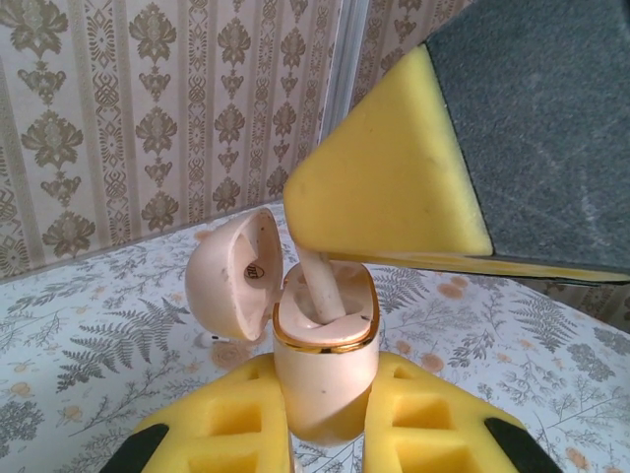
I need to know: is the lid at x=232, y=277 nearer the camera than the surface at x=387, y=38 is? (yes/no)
yes
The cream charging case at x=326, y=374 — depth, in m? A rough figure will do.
0.07 metres
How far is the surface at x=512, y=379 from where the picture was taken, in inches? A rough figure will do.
18 inches
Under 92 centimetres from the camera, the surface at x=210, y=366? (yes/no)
yes
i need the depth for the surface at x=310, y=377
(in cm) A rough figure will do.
7 centimetres
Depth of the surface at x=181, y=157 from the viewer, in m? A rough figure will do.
0.64 metres
